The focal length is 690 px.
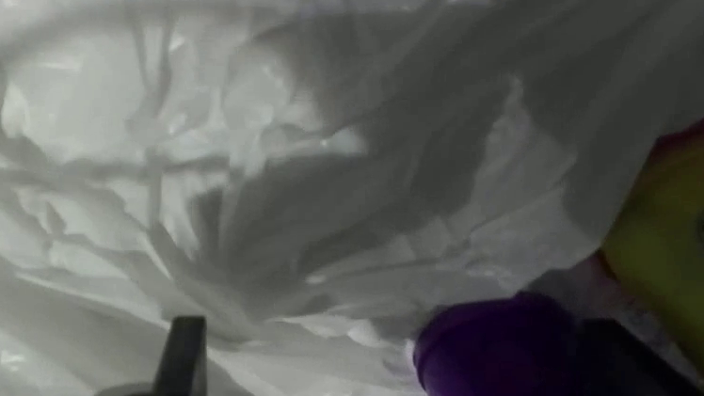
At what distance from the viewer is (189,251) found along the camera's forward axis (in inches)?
7.18

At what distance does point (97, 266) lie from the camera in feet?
0.605

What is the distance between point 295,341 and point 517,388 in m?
0.063

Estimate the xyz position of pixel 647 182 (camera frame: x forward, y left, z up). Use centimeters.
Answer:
(17.0, -6.7, 0.3)

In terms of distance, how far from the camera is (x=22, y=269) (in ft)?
0.601

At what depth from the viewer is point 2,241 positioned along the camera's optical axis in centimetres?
17.9

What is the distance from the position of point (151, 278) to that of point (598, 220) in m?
0.115

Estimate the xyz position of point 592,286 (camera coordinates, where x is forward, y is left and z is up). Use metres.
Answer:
(0.184, -0.060, -0.023)

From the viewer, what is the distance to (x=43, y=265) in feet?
0.601

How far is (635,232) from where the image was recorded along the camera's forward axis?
6.59 inches

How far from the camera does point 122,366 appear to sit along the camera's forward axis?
0.653 ft

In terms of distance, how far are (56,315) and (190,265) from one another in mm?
45

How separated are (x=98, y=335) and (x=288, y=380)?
2.31 inches

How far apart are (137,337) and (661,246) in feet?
0.453

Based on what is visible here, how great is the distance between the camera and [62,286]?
18.7cm

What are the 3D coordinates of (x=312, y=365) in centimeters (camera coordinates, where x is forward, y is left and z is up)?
(20.2, 1.2, -5.0)

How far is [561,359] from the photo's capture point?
0.559ft
